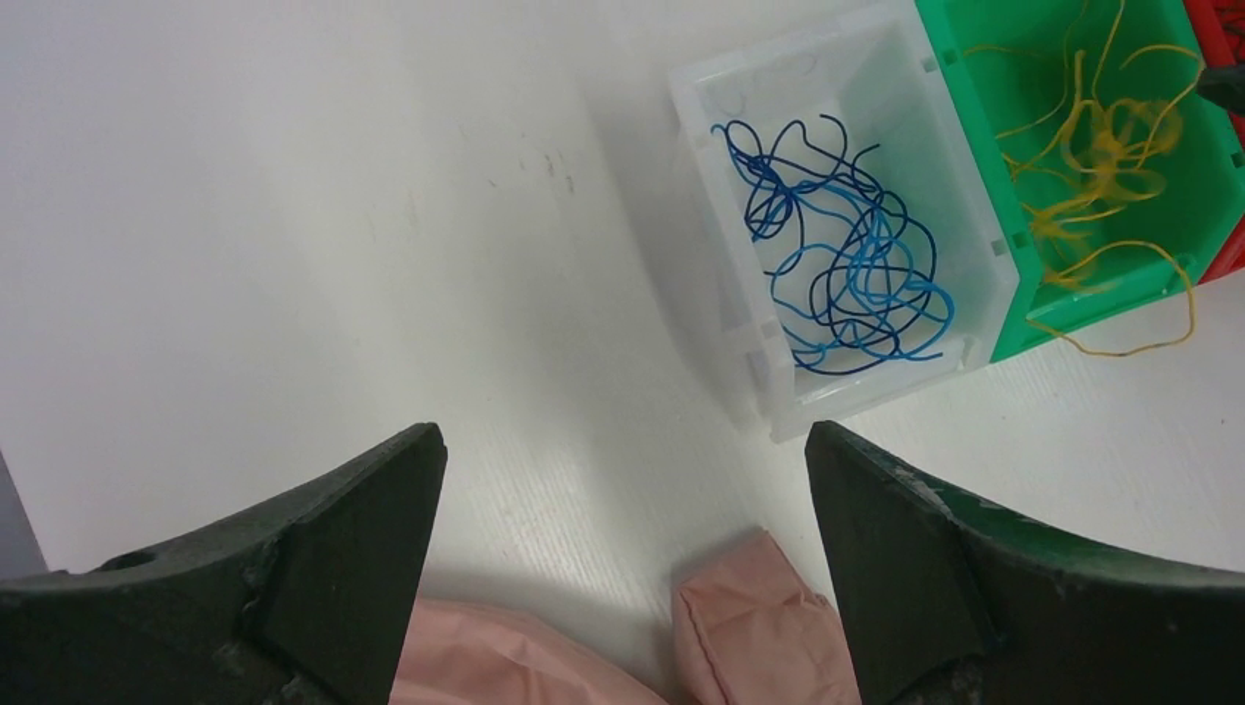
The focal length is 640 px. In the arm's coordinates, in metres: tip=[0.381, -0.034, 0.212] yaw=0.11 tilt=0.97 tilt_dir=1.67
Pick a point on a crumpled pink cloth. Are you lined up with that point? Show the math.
Crumpled pink cloth: pixel (765, 633)
Where the gripper would land if lowered straight down: (622, 418)
Offset right in the picture ≈ 0.074 m
Offset up in the picture ≈ -0.113 m
Picture right, in the arm's axes = (cos(yaw), sin(yaw)) = (cos(0.11), sin(0.11)) = (0.994, 0.110)
Picture up, in the arm's axes = (-sin(yaw), cos(yaw)) = (-0.110, 0.994)
Move = offset right × picture right + offset up × picture up = 0.074 × (0.994, 0.110) + (-0.113) × (-0.110, 0.994) = (0.086, -0.104) m
Target = tip + move = (0.381, -0.034) + (0.086, -0.104) = (0.467, -0.138) m
Length of the move = √(0.086² + (-0.104)²) = 0.135 m
Lined up (within 0.02 m)? 0.135 ≥ 0.02, so no
